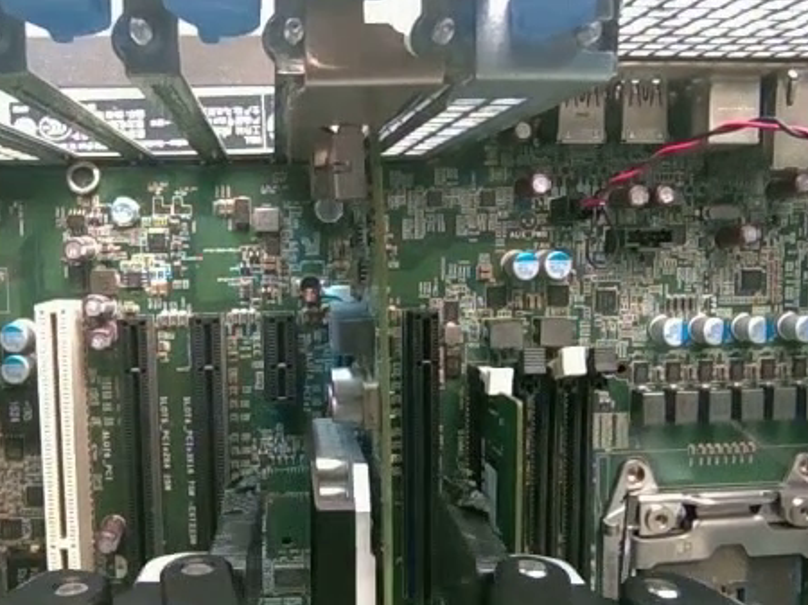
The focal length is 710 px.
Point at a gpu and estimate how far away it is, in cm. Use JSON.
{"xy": [343, 561], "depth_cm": 14.0}
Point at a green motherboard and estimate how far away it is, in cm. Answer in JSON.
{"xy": [193, 248], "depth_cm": 20.4}
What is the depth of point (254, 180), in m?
0.204
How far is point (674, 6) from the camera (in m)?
0.132
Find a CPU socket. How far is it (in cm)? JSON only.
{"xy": [720, 507], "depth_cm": 21.5}
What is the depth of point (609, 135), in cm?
19.5
